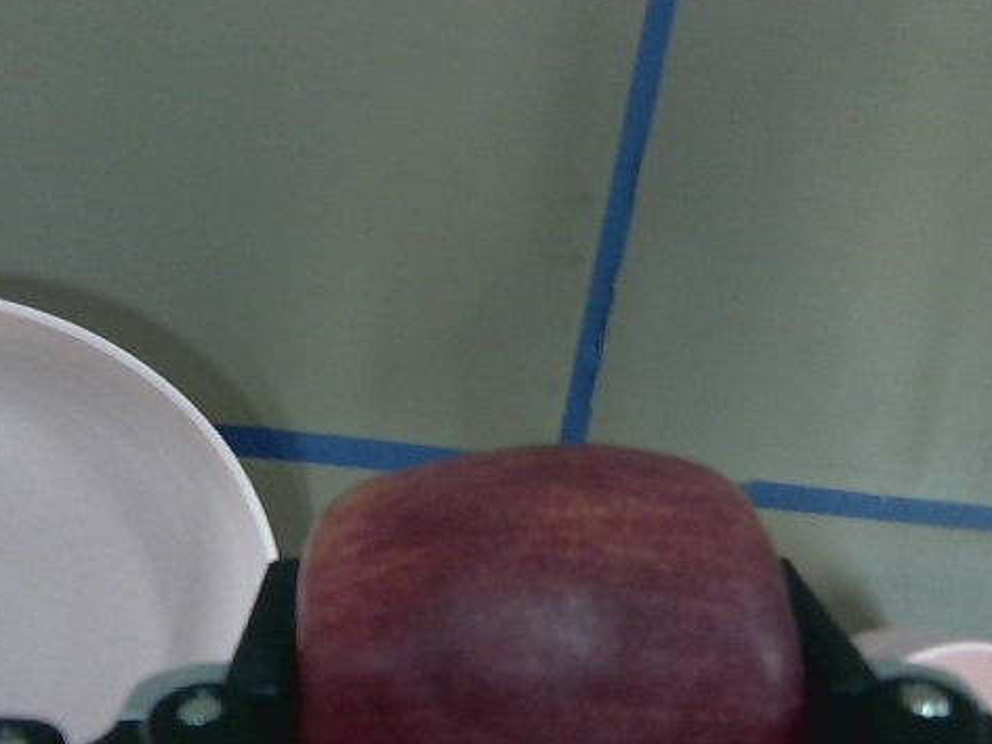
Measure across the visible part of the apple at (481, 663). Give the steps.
Real span ≈ 6.2 cm
Edges: (299, 663), (799, 663)
Apparent span = 799 - 299 = 500 px
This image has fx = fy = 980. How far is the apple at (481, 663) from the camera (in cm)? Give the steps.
Distance = focal length × real span / apparent span = 980 × 6.2 / 500 = 12.2 cm
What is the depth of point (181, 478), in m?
0.282
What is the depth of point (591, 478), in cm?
13.2
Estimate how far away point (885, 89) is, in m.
0.337
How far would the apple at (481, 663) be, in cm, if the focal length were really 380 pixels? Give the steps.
Distance = focal length × real span / apparent span = 380 × 6.2 / 500 = 4.7 cm
